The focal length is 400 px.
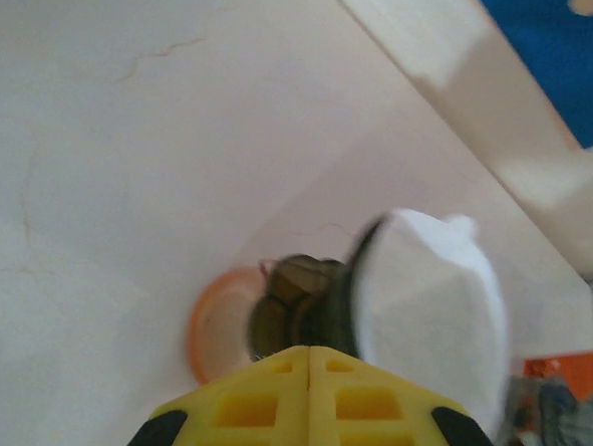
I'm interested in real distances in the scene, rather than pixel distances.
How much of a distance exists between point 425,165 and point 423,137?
0.045 m

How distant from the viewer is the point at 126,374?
248mm

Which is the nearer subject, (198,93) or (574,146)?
(198,93)

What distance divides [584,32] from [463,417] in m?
0.568

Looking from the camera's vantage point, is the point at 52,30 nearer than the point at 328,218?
Yes

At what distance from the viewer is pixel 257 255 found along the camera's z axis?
12.95 inches

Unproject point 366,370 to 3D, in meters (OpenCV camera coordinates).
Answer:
(0.014, 0.029, 0.078)

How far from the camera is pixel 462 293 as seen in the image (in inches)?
7.41

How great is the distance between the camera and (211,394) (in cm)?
6.9

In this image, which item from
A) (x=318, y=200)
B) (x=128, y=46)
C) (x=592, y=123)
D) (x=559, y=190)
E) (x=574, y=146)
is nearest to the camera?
(x=128, y=46)

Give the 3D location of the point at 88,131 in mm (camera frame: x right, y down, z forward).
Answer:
(-142, -63, 270)

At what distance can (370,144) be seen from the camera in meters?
0.464

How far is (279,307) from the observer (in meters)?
0.210

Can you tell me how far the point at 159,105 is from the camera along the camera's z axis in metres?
0.307

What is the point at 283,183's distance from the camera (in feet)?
1.199

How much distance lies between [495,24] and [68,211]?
511 mm

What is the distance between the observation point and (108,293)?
0.253 meters

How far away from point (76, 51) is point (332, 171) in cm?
24.4

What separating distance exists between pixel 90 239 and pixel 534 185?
700 mm

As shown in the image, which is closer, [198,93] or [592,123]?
[198,93]

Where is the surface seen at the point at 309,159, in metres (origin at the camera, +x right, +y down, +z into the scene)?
(0.013, -0.064, 0.395)

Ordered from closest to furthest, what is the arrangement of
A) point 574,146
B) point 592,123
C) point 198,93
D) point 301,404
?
point 301,404 → point 198,93 → point 592,123 → point 574,146

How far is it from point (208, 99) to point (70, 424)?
0.252 metres
